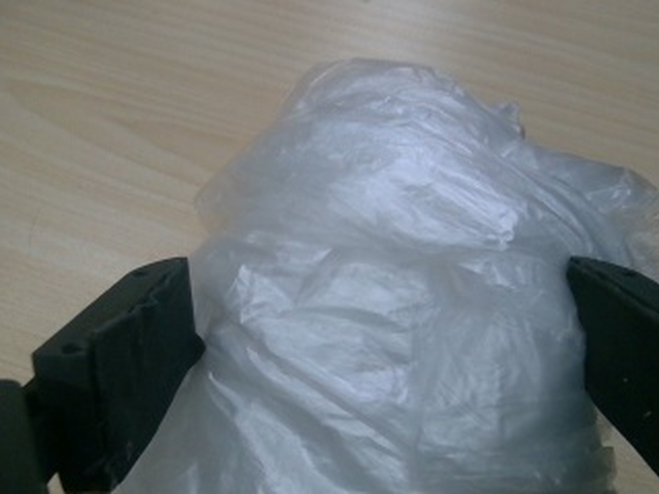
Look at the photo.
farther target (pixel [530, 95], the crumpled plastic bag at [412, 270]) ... pixel [530, 95]
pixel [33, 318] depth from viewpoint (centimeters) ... 13.4
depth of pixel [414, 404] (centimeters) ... 8.0
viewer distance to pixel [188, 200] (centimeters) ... 15.8
